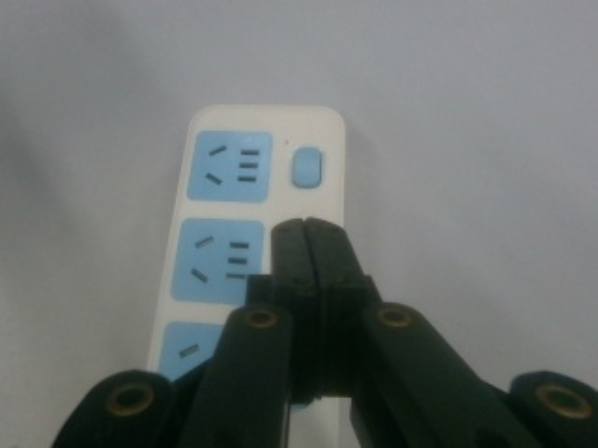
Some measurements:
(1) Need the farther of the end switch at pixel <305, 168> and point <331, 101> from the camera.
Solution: point <331, 101>
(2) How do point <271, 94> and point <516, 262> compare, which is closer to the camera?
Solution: point <516, 262>
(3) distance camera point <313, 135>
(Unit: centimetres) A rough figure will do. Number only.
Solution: 18
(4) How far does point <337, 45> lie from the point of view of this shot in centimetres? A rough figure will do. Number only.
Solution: 23
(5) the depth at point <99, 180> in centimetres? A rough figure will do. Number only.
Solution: 20
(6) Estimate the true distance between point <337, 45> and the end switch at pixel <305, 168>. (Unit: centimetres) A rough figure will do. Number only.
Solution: 10
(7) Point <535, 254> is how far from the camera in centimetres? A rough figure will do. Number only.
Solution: 19
